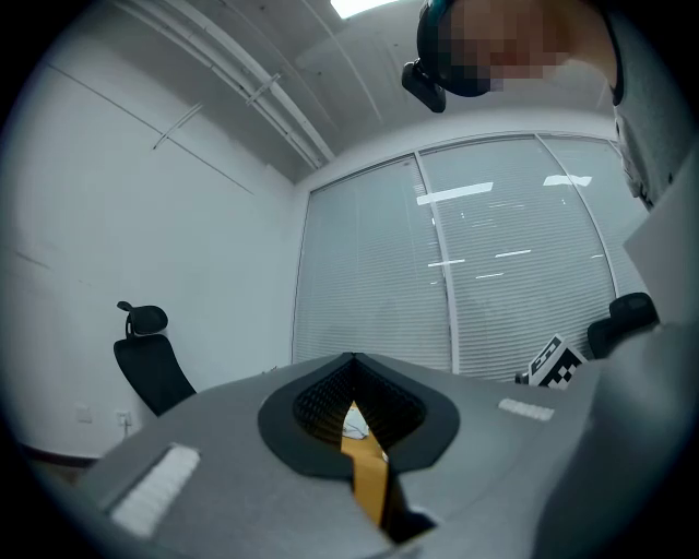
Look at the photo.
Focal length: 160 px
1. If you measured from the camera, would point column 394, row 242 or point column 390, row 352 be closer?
Point column 390, row 352
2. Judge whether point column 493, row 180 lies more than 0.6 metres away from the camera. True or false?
True
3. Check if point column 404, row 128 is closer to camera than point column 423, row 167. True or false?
False
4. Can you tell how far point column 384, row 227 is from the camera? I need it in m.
1.051 metres
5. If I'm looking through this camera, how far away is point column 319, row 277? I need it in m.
1.190 metres
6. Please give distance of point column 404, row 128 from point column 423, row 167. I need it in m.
0.639 metres
